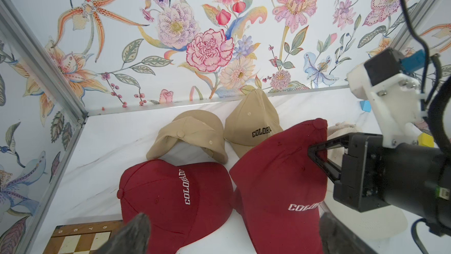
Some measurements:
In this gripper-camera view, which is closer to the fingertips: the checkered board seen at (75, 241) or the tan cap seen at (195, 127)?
the tan cap
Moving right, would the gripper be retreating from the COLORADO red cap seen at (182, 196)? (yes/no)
yes
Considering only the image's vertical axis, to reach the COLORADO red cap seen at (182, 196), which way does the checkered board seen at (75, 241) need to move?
up
